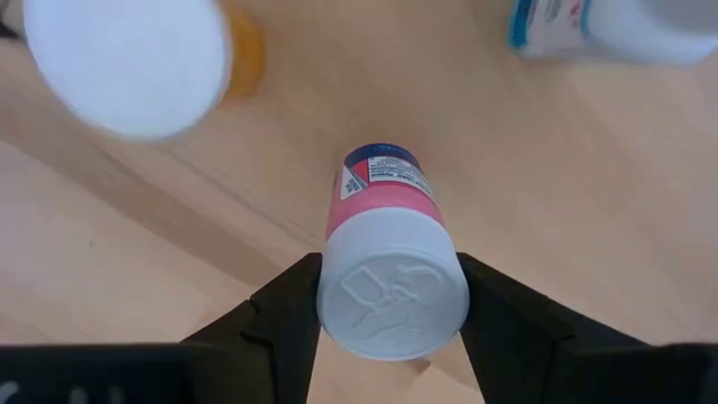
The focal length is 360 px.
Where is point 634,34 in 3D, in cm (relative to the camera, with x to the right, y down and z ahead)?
(7.3, -4.5, 9.4)

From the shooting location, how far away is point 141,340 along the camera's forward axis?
24.6 cm

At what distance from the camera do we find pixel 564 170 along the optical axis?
0.558 feet

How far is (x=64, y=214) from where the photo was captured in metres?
0.213

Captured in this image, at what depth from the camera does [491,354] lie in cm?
8.0

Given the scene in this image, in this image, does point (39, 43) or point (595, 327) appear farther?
point (39, 43)

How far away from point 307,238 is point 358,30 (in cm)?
12.5

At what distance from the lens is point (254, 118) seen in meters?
0.156

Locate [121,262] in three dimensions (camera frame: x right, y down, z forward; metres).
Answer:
(-0.147, 0.036, 0.225)

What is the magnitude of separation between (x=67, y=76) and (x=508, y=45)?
0.152 m

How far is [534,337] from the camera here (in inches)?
2.54

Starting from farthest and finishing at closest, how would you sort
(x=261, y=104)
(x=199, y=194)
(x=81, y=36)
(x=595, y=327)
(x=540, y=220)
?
(x=199, y=194)
(x=540, y=220)
(x=261, y=104)
(x=81, y=36)
(x=595, y=327)

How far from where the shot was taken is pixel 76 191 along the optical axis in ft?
0.685

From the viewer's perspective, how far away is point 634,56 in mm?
101

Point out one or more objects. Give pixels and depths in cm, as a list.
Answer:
- white-and-blue bottle (606,28): 9.7 cm
- pink medicine bottle (381,191): 10.6 cm

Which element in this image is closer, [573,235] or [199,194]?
[573,235]

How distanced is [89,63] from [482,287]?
0.107m

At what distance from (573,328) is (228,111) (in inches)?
5.69
